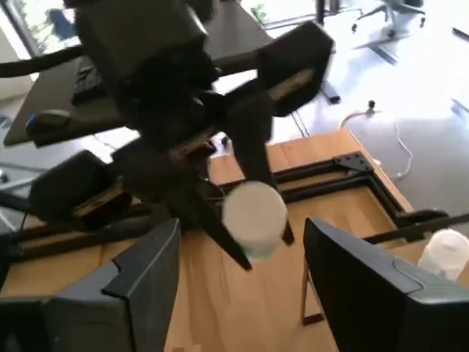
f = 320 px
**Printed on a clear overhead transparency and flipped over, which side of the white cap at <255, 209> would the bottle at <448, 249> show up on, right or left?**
left

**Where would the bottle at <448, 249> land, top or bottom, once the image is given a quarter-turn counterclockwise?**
top

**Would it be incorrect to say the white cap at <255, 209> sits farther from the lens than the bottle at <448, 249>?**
yes

